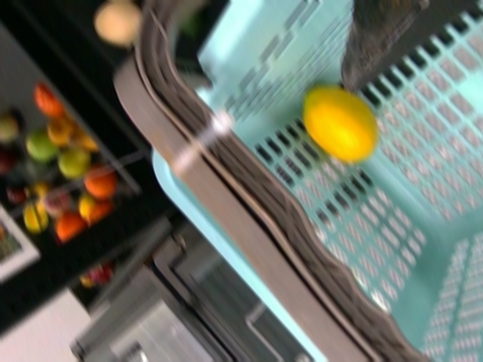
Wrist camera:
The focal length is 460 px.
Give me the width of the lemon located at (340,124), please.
5.7 cm.
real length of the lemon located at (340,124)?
8.1 cm.
